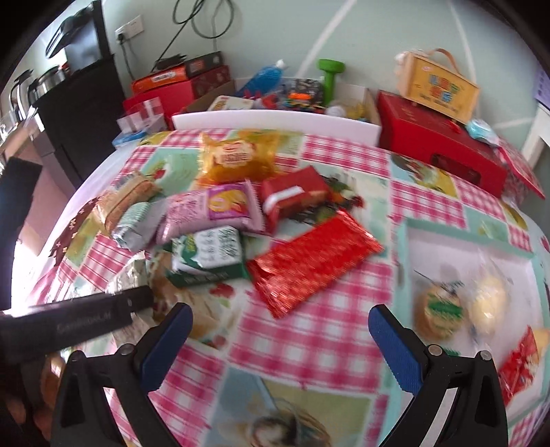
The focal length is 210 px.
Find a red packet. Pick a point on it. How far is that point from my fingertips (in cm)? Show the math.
Where the fingertips would meet: at (280, 301), depth ≈ 12.9 cm
Red packet: at (302, 266), depth ≈ 18.3 cm
Ahead = object depth − fingertip depth = 18.3 − 12.9 = 5.4 cm
Right of the fingertips ≈ 2.0 cm
Down from the fingertips ≈ -1.6 cm
Distance = √(ahead² + right² + down²) = √(5.4² + 2.0² + (-1.6)²) = 6.0 cm
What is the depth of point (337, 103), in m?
0.37
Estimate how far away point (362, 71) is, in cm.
40.6
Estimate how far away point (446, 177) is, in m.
0.25
